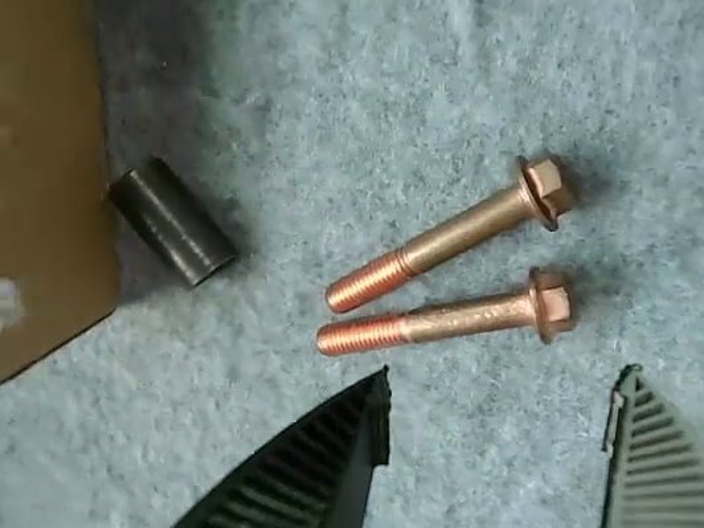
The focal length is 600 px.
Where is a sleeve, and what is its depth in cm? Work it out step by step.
Location: (172, 222)
Opposite edges: (129, 170), (213, 272)
Size in the image = sqrt((213 - 129)^2 + (272 - 170)^2) = 132 px
Physical size ≈ 3.5 cm
Distance = focal length * physical size / size in the image = 600 * 3.5 / 132 = 15.9 cm
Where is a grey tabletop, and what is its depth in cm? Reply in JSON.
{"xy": [397, 72], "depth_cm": 15.3}
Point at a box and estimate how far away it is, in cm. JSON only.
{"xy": [46, 177], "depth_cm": 15.1}
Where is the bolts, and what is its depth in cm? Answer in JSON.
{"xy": [445, 240], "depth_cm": 15.6}
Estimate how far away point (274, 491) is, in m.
0.094
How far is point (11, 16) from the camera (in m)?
0.133
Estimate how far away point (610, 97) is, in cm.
14.6
